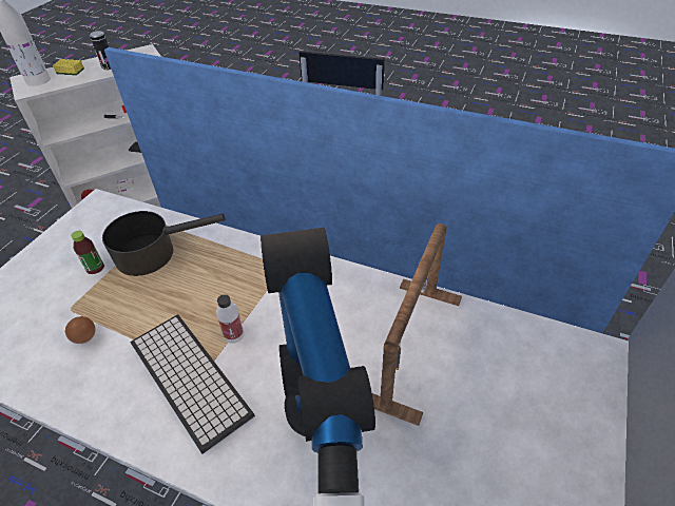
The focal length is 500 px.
Give the depth of the ball at x=80, y=330 relative to the camera.
=> 1.20 m
In this image, which is closer: the bottle at x=87, y=253 or the keyboard at x=192, y=383?
=> the keyboard
Checking: how far is the pot at x=141, y=235 from my camera right now?
=> 1.50 m
What is the depth value of the spot at x=206, y=395?
=> 1.11 m
Compare the depth of the spot at x=122, y=226 and the spot at x=170, y=356; which is closer to the camera?
=> the spot at x=170, y=356
What depth would a depth sensor at the camera report for the spot at x=442, y=329?
=> 1.24 m
Please report the distance between the lens and the spot at x=162, y=222.
=> 1.43 m
whats closer to the camera the spot at x=192, y=439 or the spot at x=166, y=306
=> the spot at x=192, y=439
